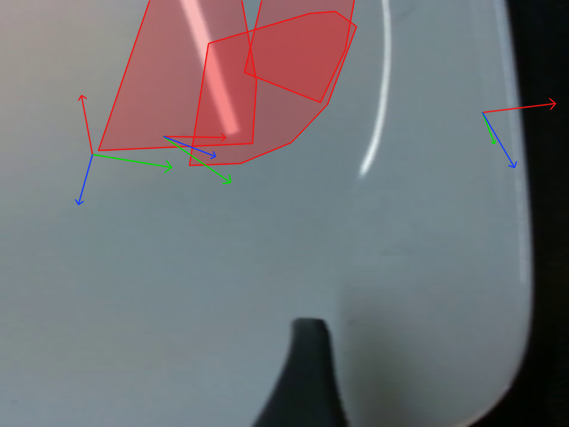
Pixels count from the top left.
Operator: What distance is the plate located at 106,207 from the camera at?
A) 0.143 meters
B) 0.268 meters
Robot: A
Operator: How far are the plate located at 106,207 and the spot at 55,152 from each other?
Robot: 0.020 meters
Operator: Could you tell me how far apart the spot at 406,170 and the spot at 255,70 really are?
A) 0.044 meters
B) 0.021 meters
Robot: A
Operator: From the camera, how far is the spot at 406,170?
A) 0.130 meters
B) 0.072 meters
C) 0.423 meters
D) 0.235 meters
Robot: A
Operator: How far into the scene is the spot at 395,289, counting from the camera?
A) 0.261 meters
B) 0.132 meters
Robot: B
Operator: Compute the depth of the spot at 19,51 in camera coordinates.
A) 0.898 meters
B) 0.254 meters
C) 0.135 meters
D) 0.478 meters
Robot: C
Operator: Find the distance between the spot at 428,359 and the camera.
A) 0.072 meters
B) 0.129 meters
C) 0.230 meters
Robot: B
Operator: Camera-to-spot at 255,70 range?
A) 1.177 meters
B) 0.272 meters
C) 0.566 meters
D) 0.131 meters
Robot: D
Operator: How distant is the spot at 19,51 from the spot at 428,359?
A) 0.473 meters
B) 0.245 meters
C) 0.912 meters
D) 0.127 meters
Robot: D
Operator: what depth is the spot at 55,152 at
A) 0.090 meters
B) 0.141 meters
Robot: B
